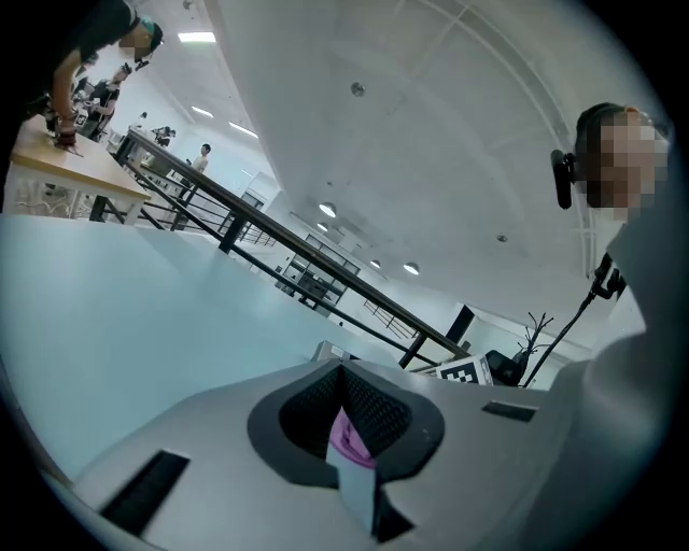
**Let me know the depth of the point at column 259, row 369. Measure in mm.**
About 251 millimeters.

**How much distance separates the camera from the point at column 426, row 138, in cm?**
About 160.2 centimeters.

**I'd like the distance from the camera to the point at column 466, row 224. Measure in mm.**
About 2347 millimeters.

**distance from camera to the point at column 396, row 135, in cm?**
About 177.9 centimeters.

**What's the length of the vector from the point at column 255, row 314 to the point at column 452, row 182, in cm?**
About 281.0 centimeters.

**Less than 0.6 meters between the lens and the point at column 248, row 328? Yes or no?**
Yes.

